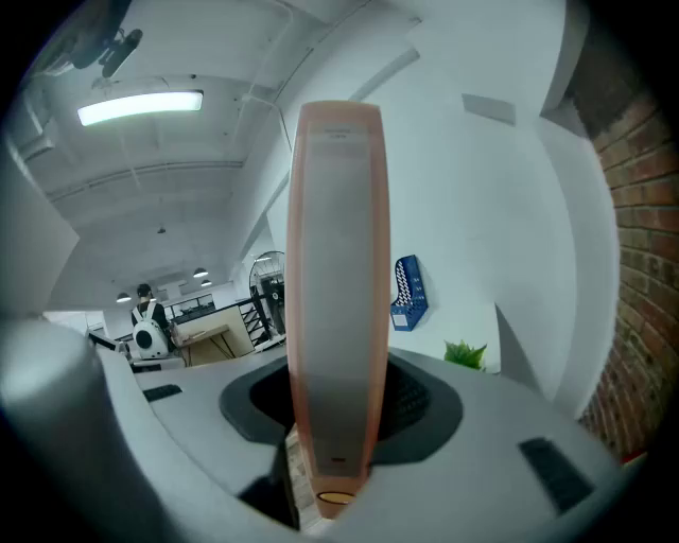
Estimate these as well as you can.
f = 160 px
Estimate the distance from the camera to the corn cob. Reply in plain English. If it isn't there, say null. null
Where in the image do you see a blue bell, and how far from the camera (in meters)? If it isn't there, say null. null
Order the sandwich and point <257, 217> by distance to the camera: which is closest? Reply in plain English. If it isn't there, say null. null
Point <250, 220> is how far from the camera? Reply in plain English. Point <250, 220> has a depth from the camera of 2.50 m.
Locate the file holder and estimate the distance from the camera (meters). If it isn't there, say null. <408, 294>, 0.83 m
